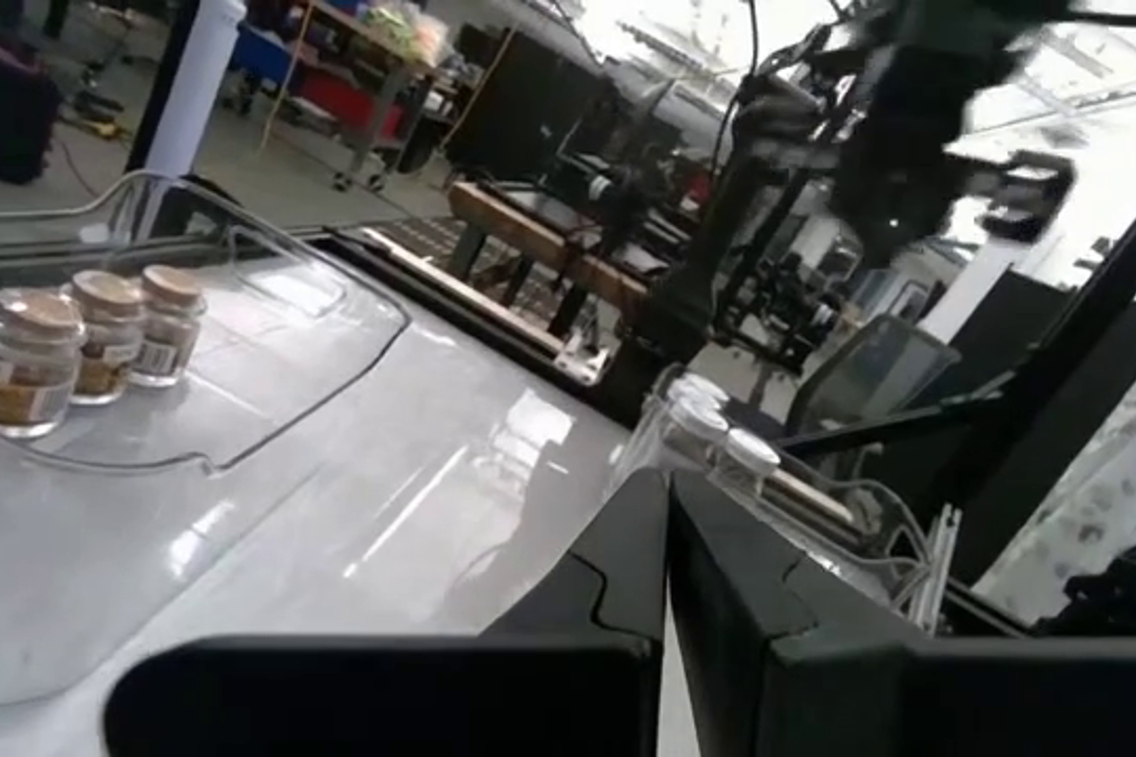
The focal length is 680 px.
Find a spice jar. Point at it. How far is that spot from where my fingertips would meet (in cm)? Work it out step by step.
Where the fingertips would meet: pixel (671, 504), depth ≈ 11.0 cm
Spice jar: pixel (110, 301), depth ≈ 33.8 cm
Ahead = object depth − fingertip depth = 33.8 − 11.0 = 22.8 cm
Right of the fingertips ≈ -25.9 cm
Down from the fingertips ≈ -6.1 cm
Straight-line distance = √(ahead² + right² + down²) = √(22.8² + (-25.9)² + (-6.1)²) = 35.0 cm
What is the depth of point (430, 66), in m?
4.440
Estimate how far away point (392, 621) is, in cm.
33.5
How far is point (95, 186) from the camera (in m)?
2.714
